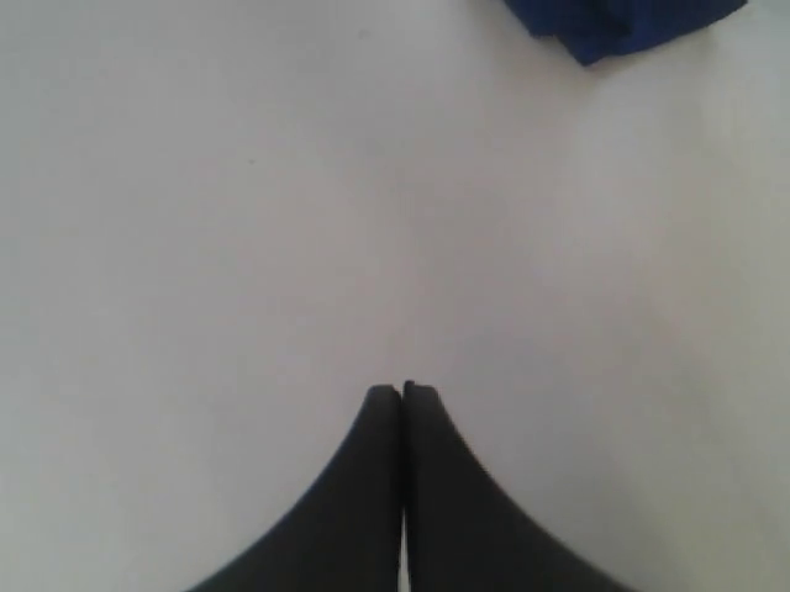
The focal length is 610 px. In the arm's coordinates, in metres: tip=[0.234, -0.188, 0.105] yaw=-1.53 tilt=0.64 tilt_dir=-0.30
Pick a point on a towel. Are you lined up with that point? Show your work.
Towel: pixel (622, 24)
Going straight down, the gripper lands at: (333, 424)
Error right in the picture ≈ 0.113 m
Error up in the picture ≈ 0.158 m
Picture right, in the arm's axes = (cos(yaw), sin(yaw)) = (cos(-1.53), sin(-1.53)) = (0.041, -0.999)
Picture up, in the arm's axes = (-sin(yaw), cos(yaw)) = (0.999, 0.041)
Move = error right × picture right + error up × picture up = 0.113 × (0.041, -0.999) + 0.158 × (0.999, 0.041) = (0.162, -0.106) m
Goal = tip + move = (0.234, -0.188) + (0.162, -0.106) = (0.396, -0.294) m
Length of the move = √(0.162² + (-0.106)²) = 0.194 m
Lined up (within 0.02 m)? 0.194 ≥ 0.02, so no
